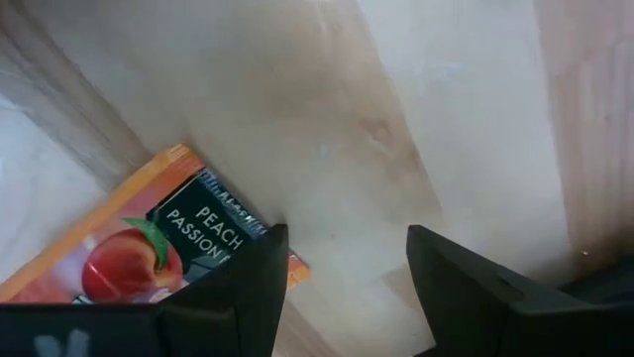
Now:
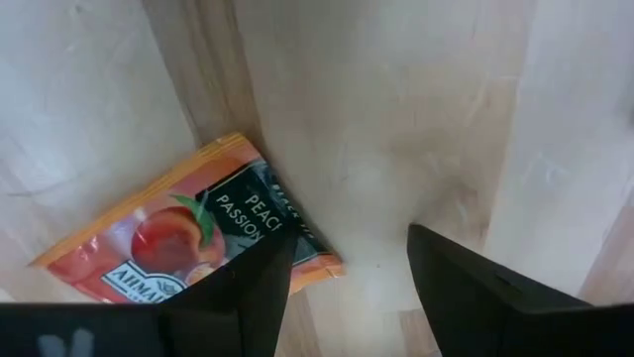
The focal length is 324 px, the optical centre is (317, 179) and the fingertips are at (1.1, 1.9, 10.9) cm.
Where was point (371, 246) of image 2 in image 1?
[318, 214]
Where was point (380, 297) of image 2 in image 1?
[356, 268]
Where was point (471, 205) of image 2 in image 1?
[385, 137]
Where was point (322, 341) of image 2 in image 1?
[323, 332]
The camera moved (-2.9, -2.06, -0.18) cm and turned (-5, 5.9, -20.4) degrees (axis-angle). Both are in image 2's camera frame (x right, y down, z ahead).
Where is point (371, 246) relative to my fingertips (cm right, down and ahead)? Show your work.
Same point in image 1: (318, 214)
Lens distortion: small
Without the rotation = (318, 214) rotated by (5, -5.9, 20.4) degrees = (278, 179)
Parallax in x = 278 - 371 = -93 px
Pixels from centre = 278 - 317 = -39 px
Depth = (focal length * move right - pixels from centre * move ahead) / parallax = (324 * (-2.9) - (-39) * (-0.18)) / (-93) = (-939.6 - 7.02) / (-93) = -946.62 / (-93) = 10.2 cm
Right of the camera = (x - centre x) * depth / focal length = (371 - 317) * 10.2 / 324 = 1.7 cm
Down from the camera = (y - centre y) * depth / focal length = (246 - 179) * 10.2 / 324 = 2.1 cm
From the fingertips = (right, down, depth) - fingertips = (1.7, 2.1, 10.2) - (1.1, 1.9, 10.9) = (0.6, 0.2, -0.7) cm
If I closed now, would that point be between the fingertips? yes
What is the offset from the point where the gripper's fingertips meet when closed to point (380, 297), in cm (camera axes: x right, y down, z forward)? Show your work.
Same point in image 1: (356, 268)
Lens distortion: small
Without the rotation = (356, 268) rotated by (5, -5.9, 20.4) degrees = (295, 241)
Parallax in x = 295 - 380 = -85 px
Pixels from centre = 295 - 317 = -22 px
Depth = (focal length * move right - pixels from centre * move ahead) / parallax = (324 * (-2.9) - (-22) * (-0.18)) / (-85) = (-939.6 - 3.96) / (-85) = -943.56 / (-85) = 11.1 cm
Right of the camera = (x - centre x) * depth / focal length = (380 - 317) * 11.1 / 324 = 2.2 cm
Down from the camera = (y - centre y) * depth / focal length = (297 - 179) * 11.1 / 324 = 4.0 cm
From the fingertips = (right, down, depth) - fingertips = (2.2, 4.0, 11.1) - (1.1, 1.9, 10.9) = (1.1, 2.1, 0.2) cm
If I closed now, would that point be between the fingertips? no
